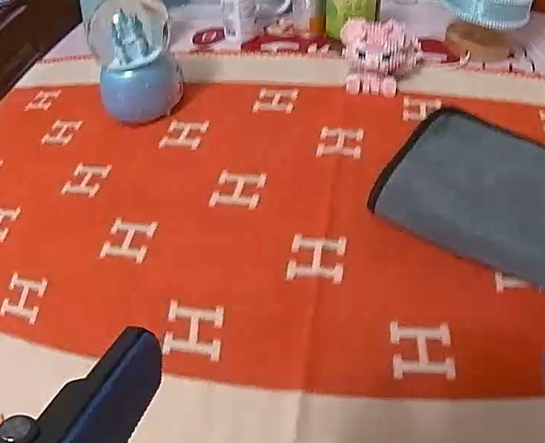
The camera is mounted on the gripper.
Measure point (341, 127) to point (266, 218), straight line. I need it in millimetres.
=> Approximately 149mm.
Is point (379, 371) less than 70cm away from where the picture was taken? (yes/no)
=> yes
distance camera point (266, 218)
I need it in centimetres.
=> 41.5cm or so.
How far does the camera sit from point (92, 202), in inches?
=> It's 17.6in away.
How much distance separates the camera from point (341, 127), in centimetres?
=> Somewhere near 49.0cm.
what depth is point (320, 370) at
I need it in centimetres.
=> 31.7cm from the camera.
